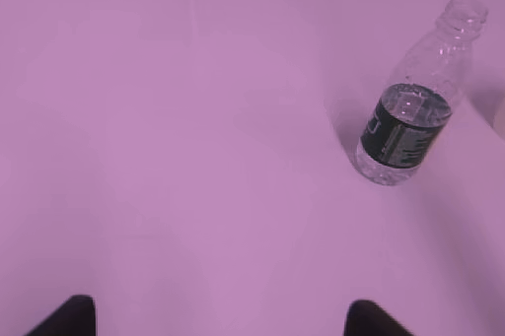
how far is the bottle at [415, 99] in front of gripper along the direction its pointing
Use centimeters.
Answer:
30.7
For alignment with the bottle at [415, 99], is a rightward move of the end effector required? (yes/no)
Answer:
yes
